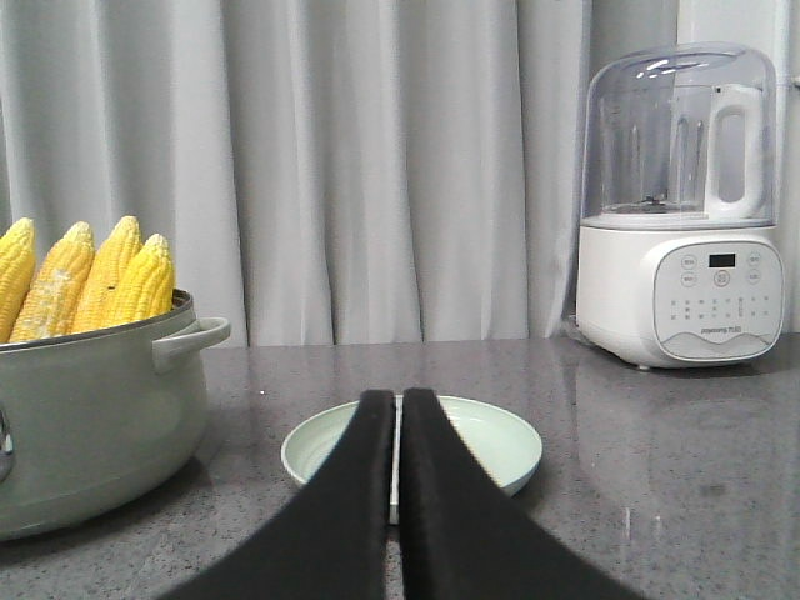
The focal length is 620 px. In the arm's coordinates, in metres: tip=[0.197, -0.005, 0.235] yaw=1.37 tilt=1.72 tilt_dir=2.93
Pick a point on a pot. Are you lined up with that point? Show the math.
Pot: at (104, 405)
Where the gripper would land, going straight down: below the picture
Error right in the picture ≈ -0.190 m
Error up in the picture ≈ 0.270 m
Picture right, in the arm's axes = (cos(yaw), sin(yaw)) = (cos(1.37), sin(1.37)) = (0.199, 0.980)
Picture up, in the arm's axes = (-sin(yaw), cos(yaw)) = (-0.980, 0.199)
Move = error right · picture right + error up · picture up = -0.190 · (0.199, 0.980) + 0.270 · (-0.980, 0.199) = (-0.302, -0.132) m
New position = tip + move = (0.197, -0.005) + (-0.302, -0.132) = (-0.105, -0.137) m
Length of the move = √((-0.302)² + (-0.132)²) = 0.330 m
Lined up (within 0.02 m)? 0.330 ≥ 0.02, so no
